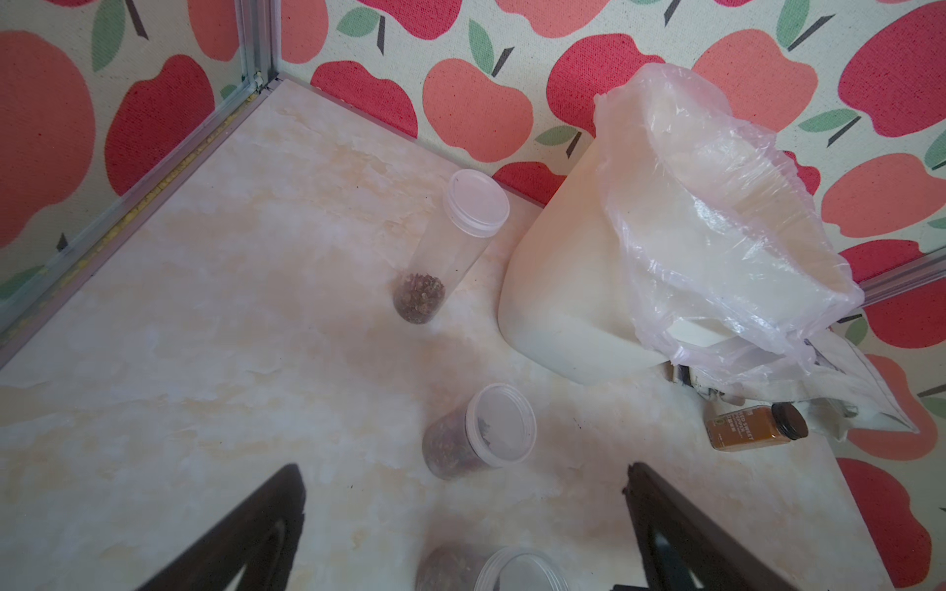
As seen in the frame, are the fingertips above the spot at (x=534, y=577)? yes
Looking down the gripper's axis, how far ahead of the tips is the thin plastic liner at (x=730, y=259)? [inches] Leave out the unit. 5.6
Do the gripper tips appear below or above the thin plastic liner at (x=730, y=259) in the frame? below
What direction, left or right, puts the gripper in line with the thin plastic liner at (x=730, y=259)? right
